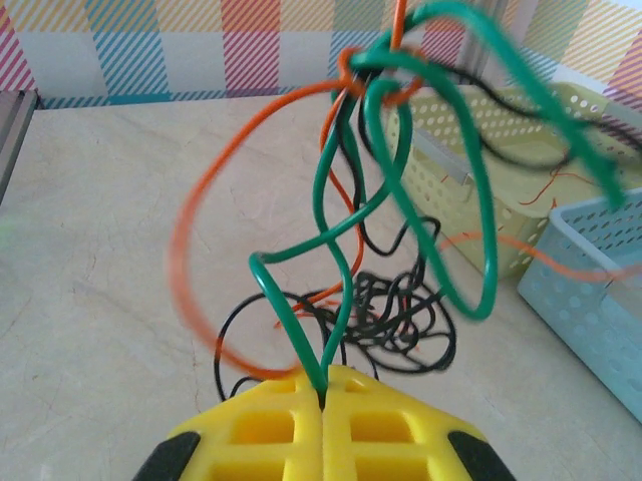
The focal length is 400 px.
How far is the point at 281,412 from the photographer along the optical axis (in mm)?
71

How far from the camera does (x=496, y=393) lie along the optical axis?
10.51 inches

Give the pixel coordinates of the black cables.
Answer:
(390, 311)

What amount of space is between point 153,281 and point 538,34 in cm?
67.8

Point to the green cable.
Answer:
[287,318]

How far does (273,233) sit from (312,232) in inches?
1.45

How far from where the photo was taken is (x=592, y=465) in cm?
23.7

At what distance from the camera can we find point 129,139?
471 millimetres

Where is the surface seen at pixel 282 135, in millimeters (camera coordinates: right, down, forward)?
(-44, -137, 509)

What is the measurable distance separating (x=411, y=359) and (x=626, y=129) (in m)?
0.407

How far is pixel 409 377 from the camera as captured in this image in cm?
27.1

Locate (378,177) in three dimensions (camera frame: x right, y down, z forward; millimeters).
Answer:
(72, -73, 452)

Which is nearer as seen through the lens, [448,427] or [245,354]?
[448,427]

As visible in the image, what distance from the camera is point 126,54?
555 millimetres

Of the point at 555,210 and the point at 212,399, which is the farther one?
the point at 555,210

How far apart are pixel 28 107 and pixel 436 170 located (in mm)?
520

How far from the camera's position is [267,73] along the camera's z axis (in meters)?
0.641

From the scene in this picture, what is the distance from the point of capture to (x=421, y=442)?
61mm

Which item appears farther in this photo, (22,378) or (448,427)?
(22,378)
